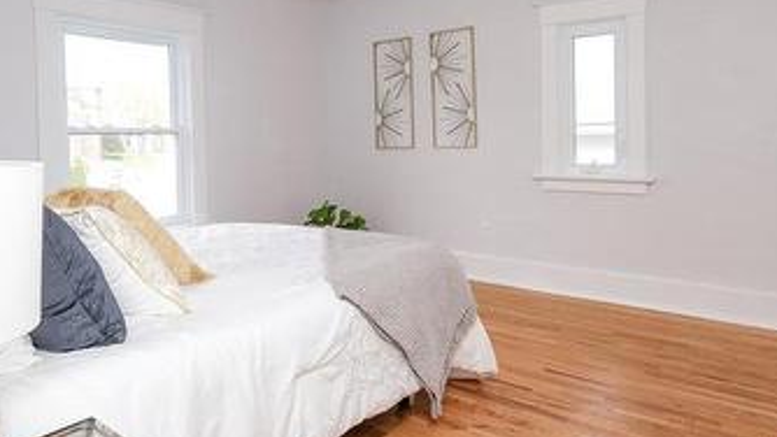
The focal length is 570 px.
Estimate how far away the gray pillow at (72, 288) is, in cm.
147.3
